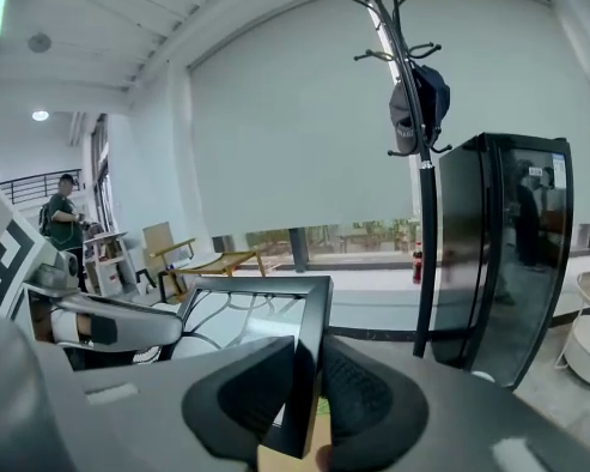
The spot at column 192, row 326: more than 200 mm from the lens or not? nope
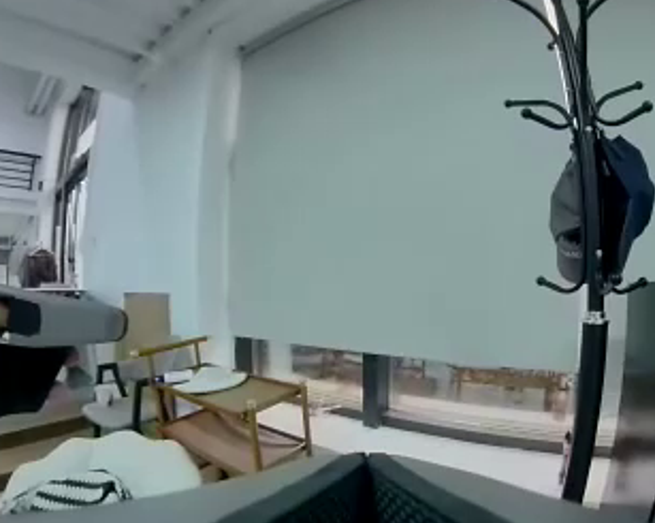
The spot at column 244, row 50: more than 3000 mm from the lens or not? nope
